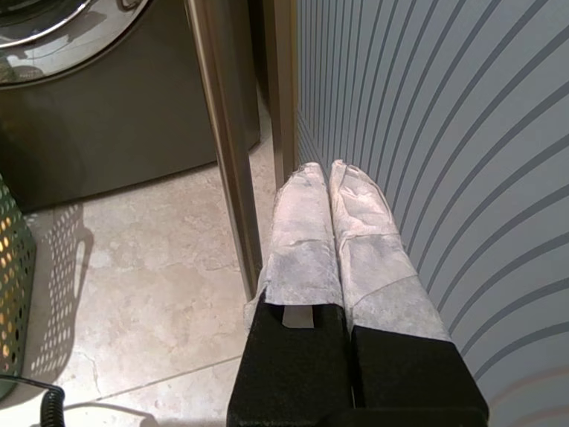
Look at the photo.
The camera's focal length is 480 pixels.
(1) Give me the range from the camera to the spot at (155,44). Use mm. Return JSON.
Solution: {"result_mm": 700}
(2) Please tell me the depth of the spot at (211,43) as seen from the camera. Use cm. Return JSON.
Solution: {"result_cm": 28.4}
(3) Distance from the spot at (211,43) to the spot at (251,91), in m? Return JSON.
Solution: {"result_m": 0.580}
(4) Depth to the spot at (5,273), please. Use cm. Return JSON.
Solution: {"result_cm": 70.6}
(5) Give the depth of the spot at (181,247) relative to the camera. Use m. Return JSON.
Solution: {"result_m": 0.853}
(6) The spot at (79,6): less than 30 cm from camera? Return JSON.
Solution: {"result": false}
